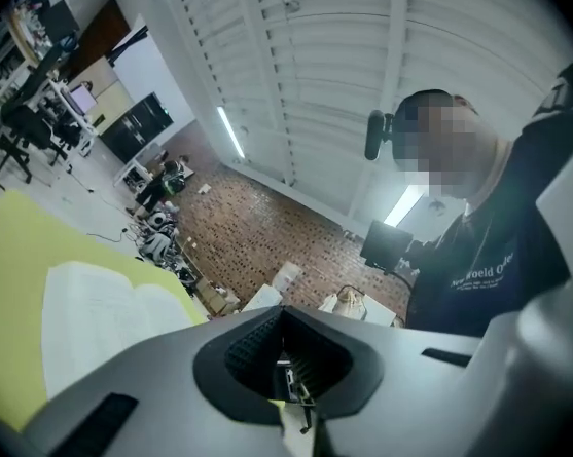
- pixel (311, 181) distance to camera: 3.1 meters
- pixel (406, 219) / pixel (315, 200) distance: 1.7 meters
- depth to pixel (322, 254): 2.6 meters
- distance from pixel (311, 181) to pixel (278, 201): 0.8 meters
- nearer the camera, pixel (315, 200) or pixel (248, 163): pixel (315, 200)
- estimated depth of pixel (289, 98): 1.8 meters
